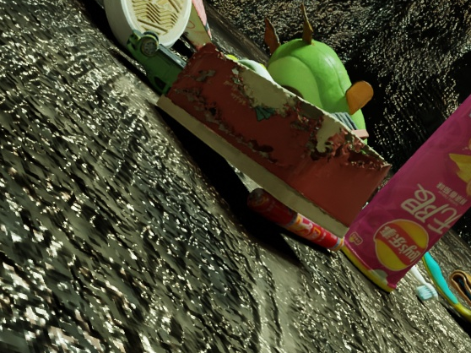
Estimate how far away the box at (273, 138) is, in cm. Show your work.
Edges: (183, 68), (366, 204)
Real size ~ 16.6 cm
Size in the image = sqrt((366 - 183)**2 + (204 - 68)**2) = 228 px
Focal length ~ 770 px
Distance from the camera = focal length * real size / size in the image = 770 * 16.6 / 228 = 56.1 cm
